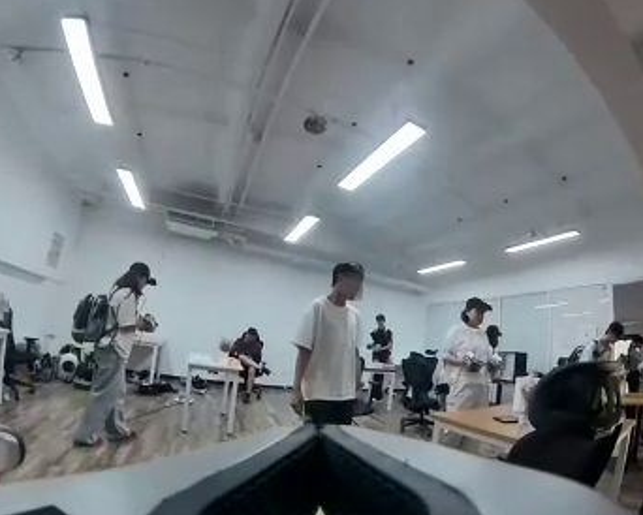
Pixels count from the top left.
Operator: Would you say the spot at 495,115 or the spot at 267,38 is farther from the camera?
Robot: Probably the spot at 495,115.
Operator: How far do you reckon the spot at 64,222 is from the spot at 373,136?
Robot: About 5.23 m, straight-line.
Operator: Nearer to camera: the spot at 89,416, or the spot at 275,329?
Robot: Going with the spot at 89,416.
Operator: Which is the closer of the two, the spot at 373,136 or the spot at 64,222?
Robot: Going with the spot at 373,136.
Operator: Give the depth of the spot at 155,429 relative to the camera.
Robot: About 2.41 m from the camera.
Operator: what is distance between the spot at 89,416 and the spot at 267,38
Robot: Estimated: 3.52 m.
